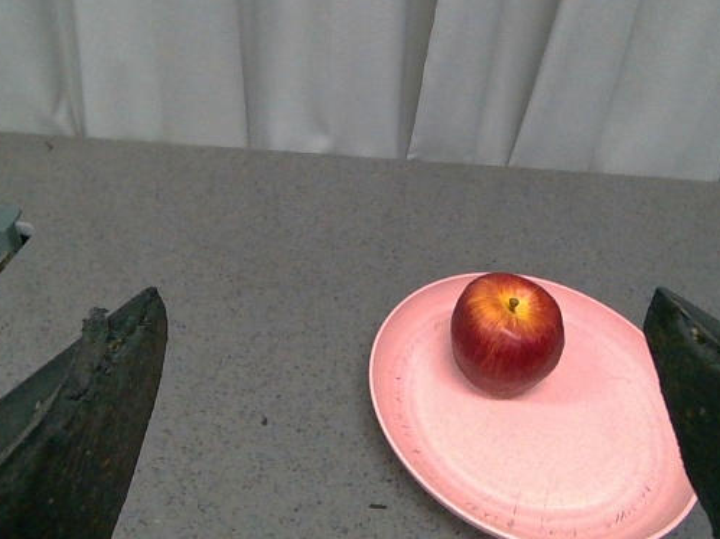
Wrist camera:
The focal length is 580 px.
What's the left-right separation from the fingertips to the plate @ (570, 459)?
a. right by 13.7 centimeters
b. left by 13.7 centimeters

a

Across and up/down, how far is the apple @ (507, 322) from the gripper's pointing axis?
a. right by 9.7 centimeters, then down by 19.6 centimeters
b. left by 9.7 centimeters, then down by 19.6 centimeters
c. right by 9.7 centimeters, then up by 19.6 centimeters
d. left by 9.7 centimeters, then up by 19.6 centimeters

a

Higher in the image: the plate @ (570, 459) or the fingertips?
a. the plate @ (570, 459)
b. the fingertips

b

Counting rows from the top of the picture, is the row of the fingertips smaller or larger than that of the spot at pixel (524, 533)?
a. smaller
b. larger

a

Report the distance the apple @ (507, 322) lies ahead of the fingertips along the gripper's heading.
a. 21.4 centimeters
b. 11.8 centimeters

a

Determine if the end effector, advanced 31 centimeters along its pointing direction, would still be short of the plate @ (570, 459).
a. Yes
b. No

b

